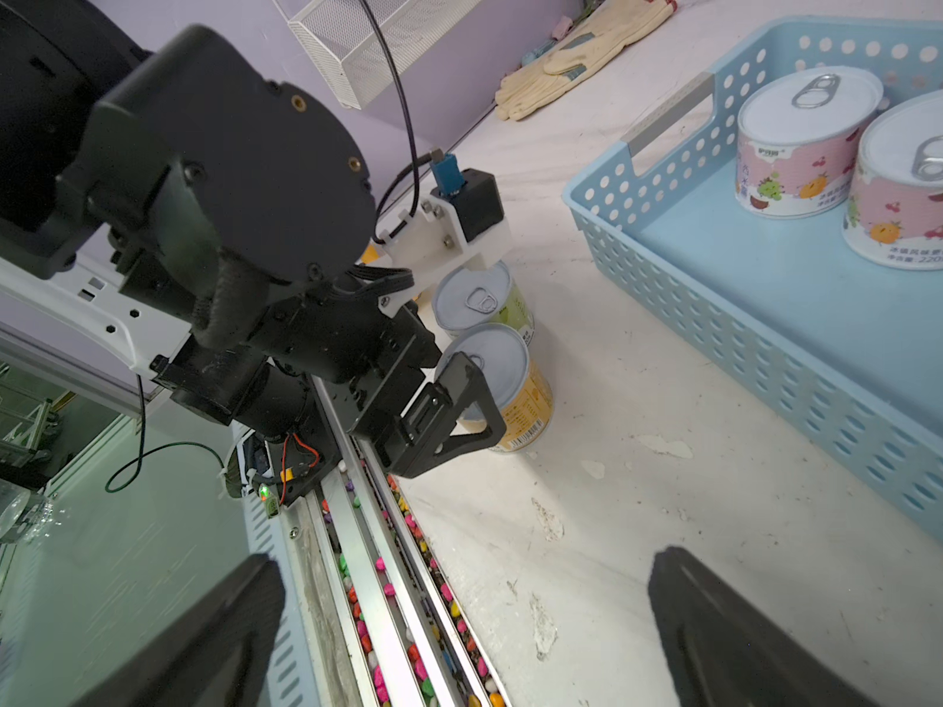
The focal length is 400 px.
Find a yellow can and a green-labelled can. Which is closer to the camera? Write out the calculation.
Yellow can: at (494, 347), depth ~ 29.5 cm
Green-labelled can: at (478, 296), depth ~ 33.3 cm
Compare the depths: 29.5 < 33.3
Closer: yellow can
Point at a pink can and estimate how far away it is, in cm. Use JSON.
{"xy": [804, 119], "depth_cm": 26.6}
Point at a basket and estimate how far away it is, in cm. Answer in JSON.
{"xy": [836, 334], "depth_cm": 24.7}
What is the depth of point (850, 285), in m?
0.26
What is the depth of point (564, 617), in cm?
23.9
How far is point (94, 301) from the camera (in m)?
0.30
